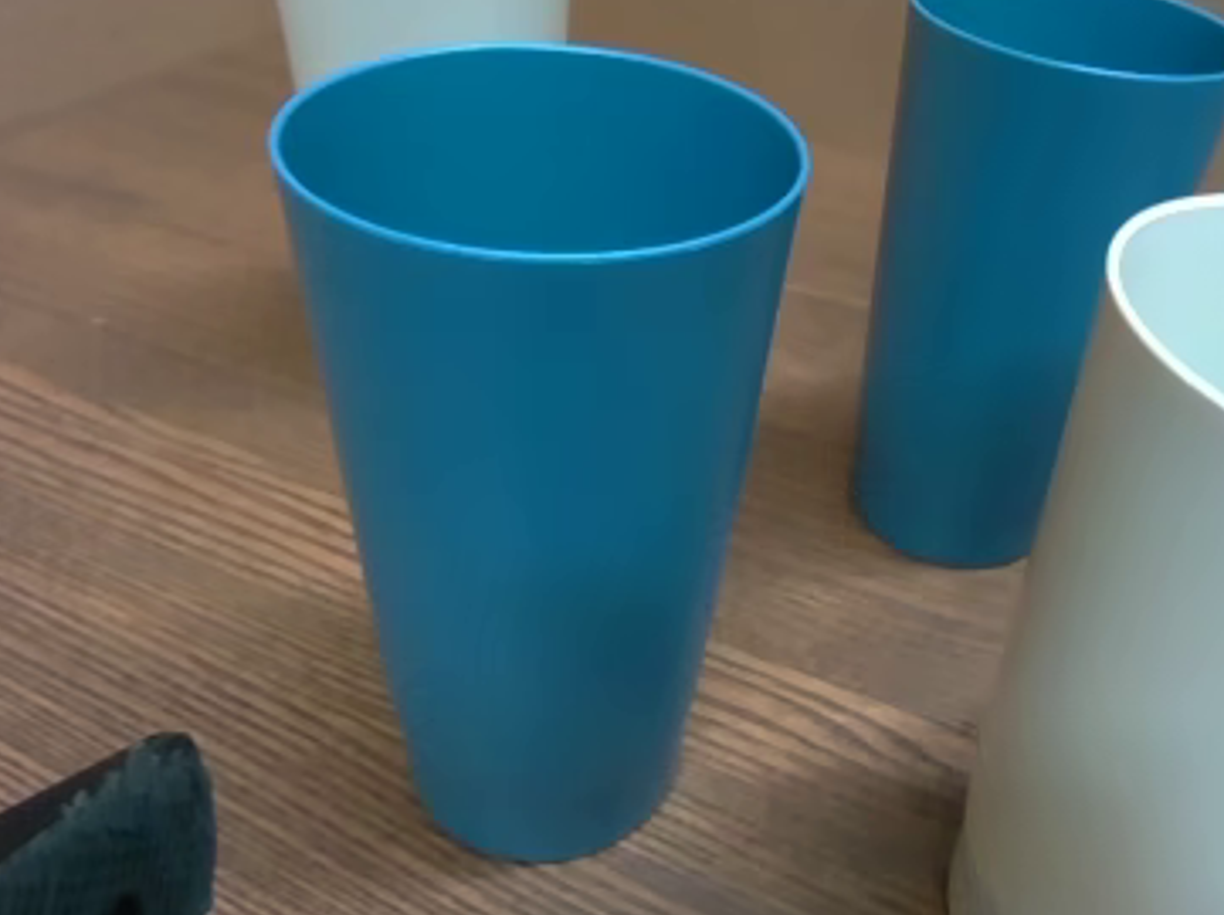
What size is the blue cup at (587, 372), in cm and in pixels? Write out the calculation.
True size ≈ 16.4 cm
Edges: (516, 47), (674, 765)
Apparent size = √((674 − 516)² + (765 − 47)²) = 735 px
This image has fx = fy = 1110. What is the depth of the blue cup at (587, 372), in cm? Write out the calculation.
Depth = focal length × true size ÷ apparent size = 1110 × 16.4 ÷ 735 = 24.8 cm
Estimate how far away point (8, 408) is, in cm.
36.5
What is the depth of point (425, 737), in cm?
23.4
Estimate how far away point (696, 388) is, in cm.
17.9
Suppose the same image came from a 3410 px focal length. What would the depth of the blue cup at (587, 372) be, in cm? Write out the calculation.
Depth = focal length × true size ÷ apparent size = 3410 × 16.4 ÷ 735 = 76.1 cm
